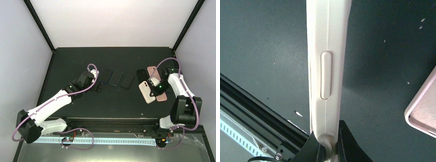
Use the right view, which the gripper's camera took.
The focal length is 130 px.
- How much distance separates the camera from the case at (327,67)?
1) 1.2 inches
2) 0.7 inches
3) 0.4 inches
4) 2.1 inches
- 4)
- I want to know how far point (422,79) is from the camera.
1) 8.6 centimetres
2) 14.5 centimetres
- 2)
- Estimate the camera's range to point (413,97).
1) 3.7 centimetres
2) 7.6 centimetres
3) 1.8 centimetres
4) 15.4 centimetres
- 4)
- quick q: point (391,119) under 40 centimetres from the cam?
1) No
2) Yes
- 2)
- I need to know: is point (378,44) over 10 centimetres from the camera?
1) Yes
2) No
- 1)
